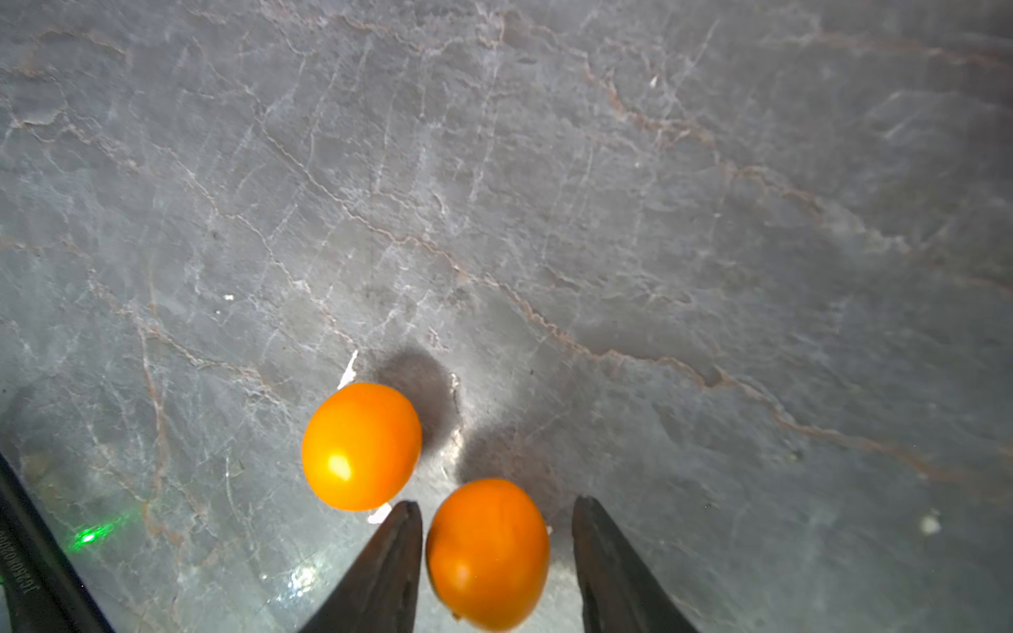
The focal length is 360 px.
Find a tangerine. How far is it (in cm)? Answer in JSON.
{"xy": [487, 554], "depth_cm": 8.3}
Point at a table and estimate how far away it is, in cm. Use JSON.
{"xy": [548, 191], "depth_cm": 10.7}
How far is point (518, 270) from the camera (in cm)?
11.0
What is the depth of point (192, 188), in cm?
14.3
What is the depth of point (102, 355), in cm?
15.7
